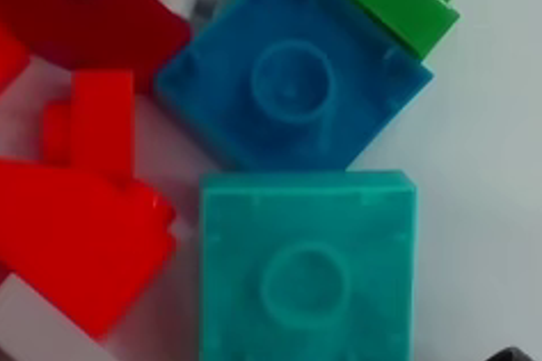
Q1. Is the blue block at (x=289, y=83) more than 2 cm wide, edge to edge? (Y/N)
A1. Y

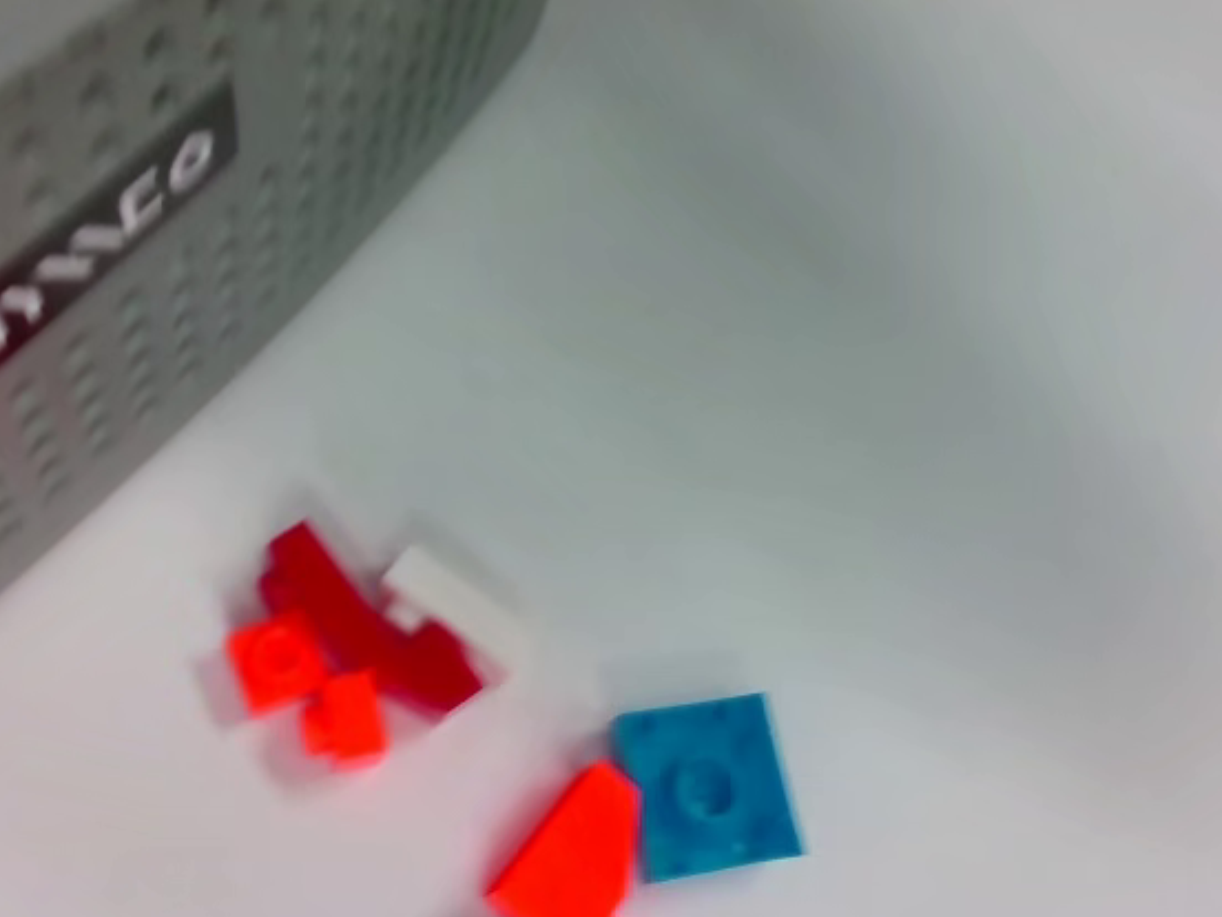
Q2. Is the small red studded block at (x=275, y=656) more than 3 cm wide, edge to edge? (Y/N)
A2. N

